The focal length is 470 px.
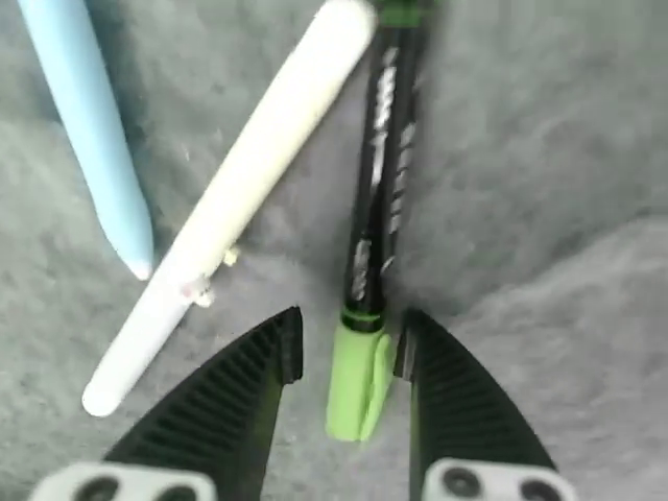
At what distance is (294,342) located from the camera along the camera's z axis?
0.382 ft

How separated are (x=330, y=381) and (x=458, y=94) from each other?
0.086 m

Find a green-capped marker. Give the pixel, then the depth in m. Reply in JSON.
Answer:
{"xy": [381, 188], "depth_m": 0.108}

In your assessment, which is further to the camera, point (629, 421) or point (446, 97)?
point (629, 421)

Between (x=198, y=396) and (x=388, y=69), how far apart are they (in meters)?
0.076

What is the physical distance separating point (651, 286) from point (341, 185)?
0.084 metres

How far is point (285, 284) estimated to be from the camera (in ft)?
0.425

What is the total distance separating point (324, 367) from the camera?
145mm

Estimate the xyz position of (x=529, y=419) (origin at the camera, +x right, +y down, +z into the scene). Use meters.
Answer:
(0.058, 0.053, 0.148)

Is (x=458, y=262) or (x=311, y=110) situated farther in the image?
(x=458, y=262)

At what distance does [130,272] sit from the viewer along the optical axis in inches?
5.18

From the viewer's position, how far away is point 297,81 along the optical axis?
9.8 cm

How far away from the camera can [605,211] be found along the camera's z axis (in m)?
0.113

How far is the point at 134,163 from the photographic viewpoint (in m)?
0.115

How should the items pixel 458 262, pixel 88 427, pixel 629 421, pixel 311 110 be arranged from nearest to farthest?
pixel 311 110, pixel 458 262, pixel 629 421, pixel 88 427

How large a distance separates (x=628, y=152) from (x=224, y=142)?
9.2cm

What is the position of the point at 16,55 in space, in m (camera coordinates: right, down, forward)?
(-0.073, -0.043, 0.104)

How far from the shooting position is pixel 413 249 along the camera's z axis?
121 millimetres
